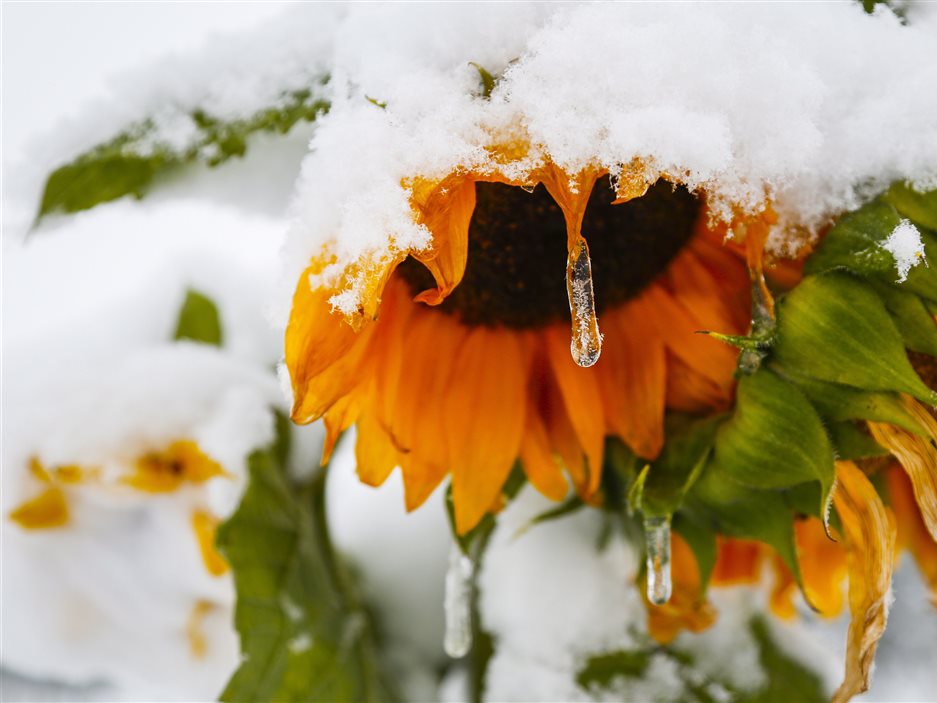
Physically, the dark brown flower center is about 6.5 centimeters in length.
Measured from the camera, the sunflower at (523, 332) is 35.4 centimeters away.
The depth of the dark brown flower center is 33.8 centimeters.
